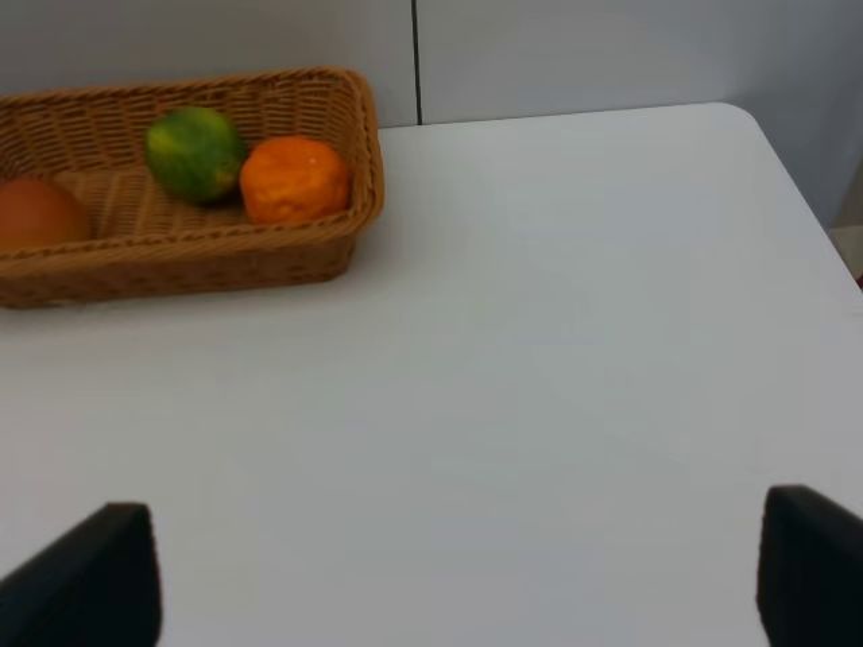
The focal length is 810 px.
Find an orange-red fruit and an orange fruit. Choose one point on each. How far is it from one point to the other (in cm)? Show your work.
Orange-red fruit: pixel (41, 214), depth ≈ 51.0 cm
Orange fruit: pixel (294, 181), depth ≈ 51.7 cm
Offset in the image plane ≈ 15.7 cm
Depth offset = 51.7 − 51.0 = 0.7 cm
Straight-line distance = √(offset in the image plane² + depth offset²) = √(15.7² + 0.7²) = 15.7 cm
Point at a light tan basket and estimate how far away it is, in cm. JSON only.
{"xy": [154, 245], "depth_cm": 48.0}
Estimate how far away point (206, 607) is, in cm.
39.4
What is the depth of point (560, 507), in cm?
41.9
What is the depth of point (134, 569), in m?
0.11
